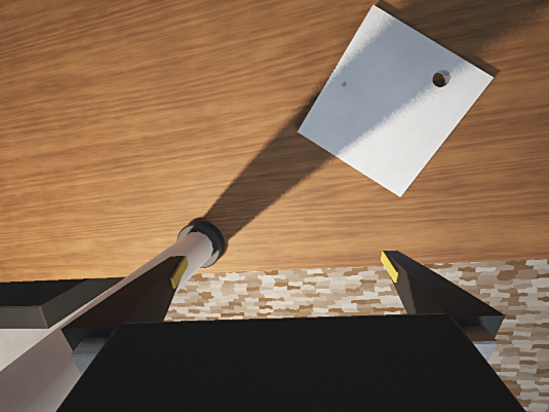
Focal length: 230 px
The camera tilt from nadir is 19°.
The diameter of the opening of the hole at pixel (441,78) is 2.3 cm.
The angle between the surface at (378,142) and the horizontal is 0°.
